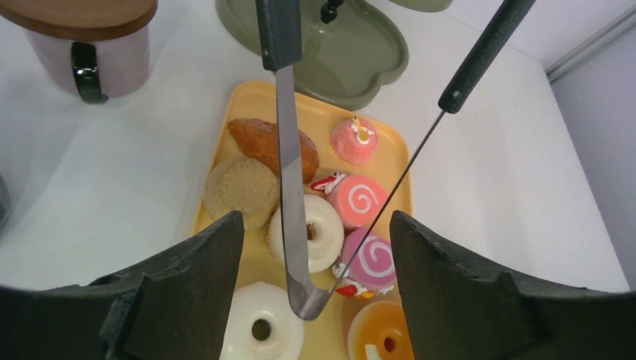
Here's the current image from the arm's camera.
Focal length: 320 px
If a reach ended at the white donut near 259,300 instead of the orange donut near 378,340, which way must the arm go to fix it, right or left?
Answer:
right
Suppose the white donut near 259,300 is dragged straight away from the orange donut near 378,340. Which way does it move in the camera's view, right or left?
Answer:
left
